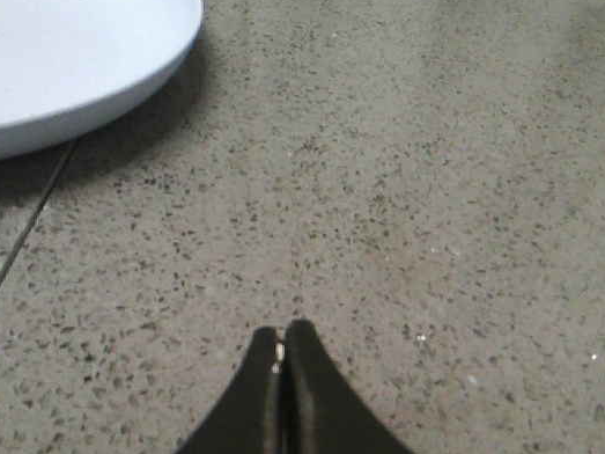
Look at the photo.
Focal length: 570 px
Range to pixel (48, 174) in cm? No need to be exact. Answer in a sentence.
=> Its depth is about 19 centimetres.
distance camera pixel (183, 11)
(in cm) No need to be exact. Tell me briefly.
=> Around 25 centimetres.
which is deeper pixel (552, 236) or pixel (367, 107)
Answer in a sentence.
=> Pixel (367, 107) is further.
